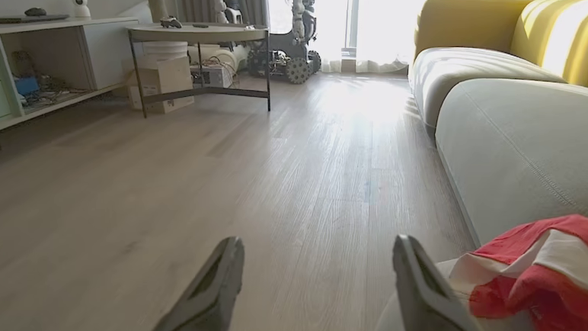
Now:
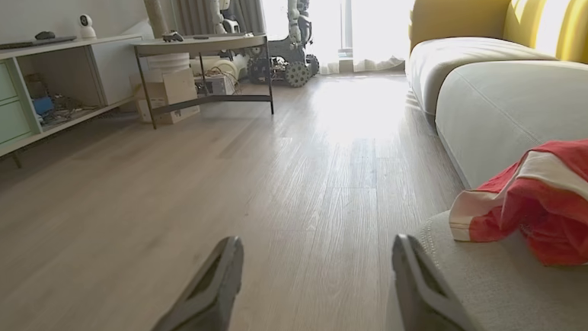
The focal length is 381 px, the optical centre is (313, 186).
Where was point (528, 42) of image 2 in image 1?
[536, 59]
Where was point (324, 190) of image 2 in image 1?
[315, 200]
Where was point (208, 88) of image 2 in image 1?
[204, 78]
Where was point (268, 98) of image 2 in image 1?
[265, 94]
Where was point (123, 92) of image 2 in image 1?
[113, 77]
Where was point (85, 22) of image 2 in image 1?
[80, 0]
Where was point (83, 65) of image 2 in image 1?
[73, 46]
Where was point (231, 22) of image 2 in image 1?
[234, 11]
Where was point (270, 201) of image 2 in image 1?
[256, 208]
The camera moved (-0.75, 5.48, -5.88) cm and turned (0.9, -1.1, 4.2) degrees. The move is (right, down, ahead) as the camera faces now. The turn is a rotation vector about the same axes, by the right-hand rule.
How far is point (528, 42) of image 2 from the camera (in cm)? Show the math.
Match in image 1: (536, 59)
Lens distortion: small
With the camera's turn undone = (536, 59) rotated by (-0.9, 1.1, -4.2) degrees = (535, 48)
Disparity in x = 535 - 528 = 7 px, too small to triangulate
Estimated depth ~ 201.1 cm
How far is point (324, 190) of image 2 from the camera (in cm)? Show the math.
Match in image 1: (315, 200)
Lens distortion: small
With the camera's turn undone = (315, 200) rotated by (-0.9, 1.1, -4.2) degrees = (324, 206)
Disparity in y = 206 - 190 = 16 px
Pixels from centre = 206 - 186 = 20 px
Depth = (focal length * move down - pixels from centre * move ahead) / disparity = (381 * 5.48 - 20 * (-5.88)) / 16 = (2087.88 - (-117.6)) / 16 = 2205.48 / 16 = 137.8 cm
